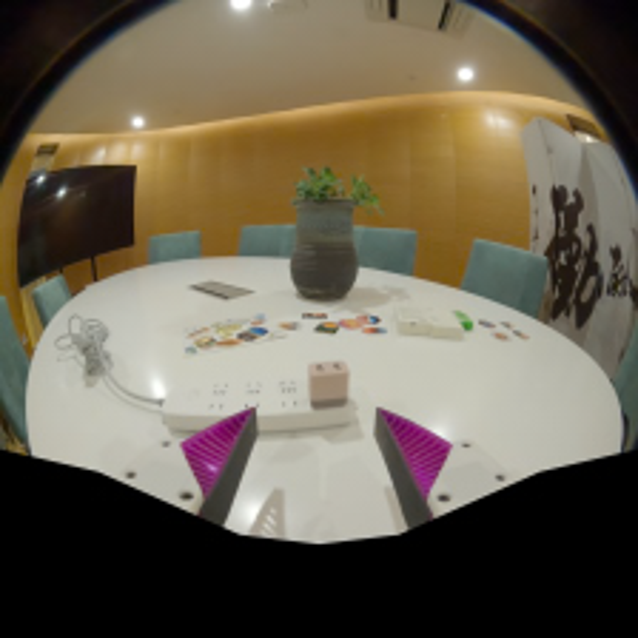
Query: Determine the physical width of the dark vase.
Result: 16.5 cm
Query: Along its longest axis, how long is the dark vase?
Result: 25.6 cm
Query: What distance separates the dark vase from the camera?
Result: 65.1 cm
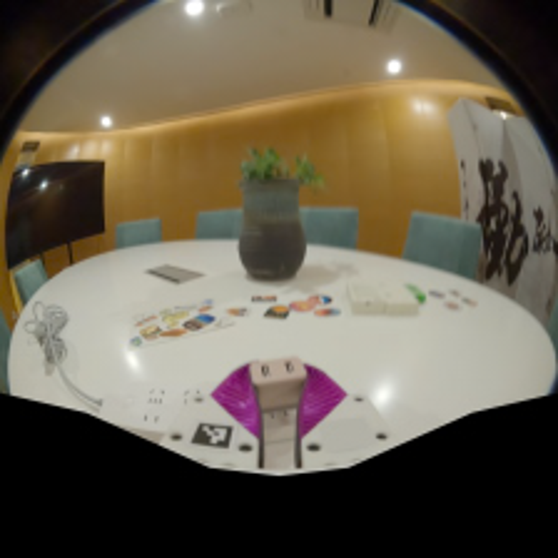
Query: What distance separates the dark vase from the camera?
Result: 56.5 cm
